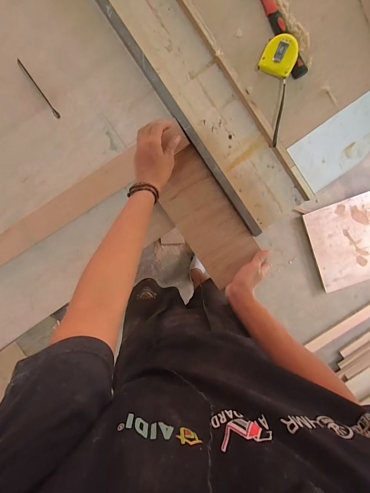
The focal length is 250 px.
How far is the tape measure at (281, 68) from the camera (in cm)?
53.2
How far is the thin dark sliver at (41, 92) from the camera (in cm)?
55.9
